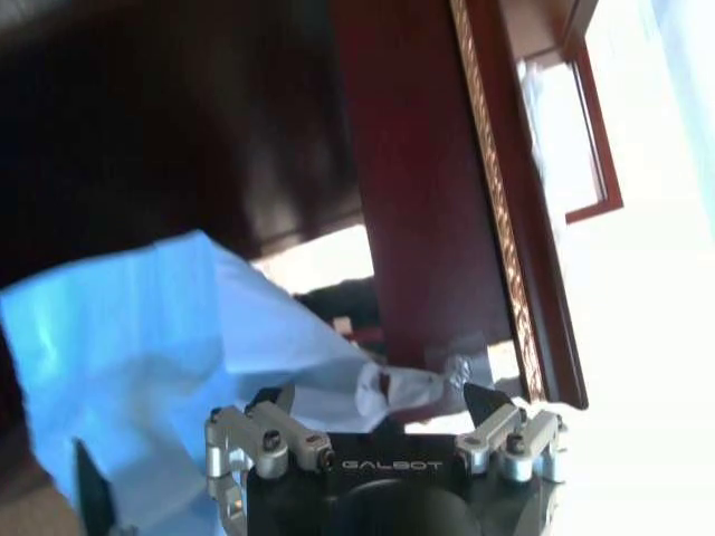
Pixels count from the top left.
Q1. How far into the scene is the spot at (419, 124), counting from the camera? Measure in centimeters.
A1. 38.3 cm.

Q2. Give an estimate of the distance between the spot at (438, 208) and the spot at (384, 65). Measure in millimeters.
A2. 132 mm.

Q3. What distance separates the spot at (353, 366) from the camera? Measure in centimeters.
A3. 34.5 cm.

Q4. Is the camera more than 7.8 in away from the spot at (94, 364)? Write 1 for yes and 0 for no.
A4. 1

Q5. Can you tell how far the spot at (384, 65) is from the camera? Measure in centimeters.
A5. 39.2 cm.

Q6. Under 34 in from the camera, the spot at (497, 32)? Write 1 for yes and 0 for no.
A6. 1

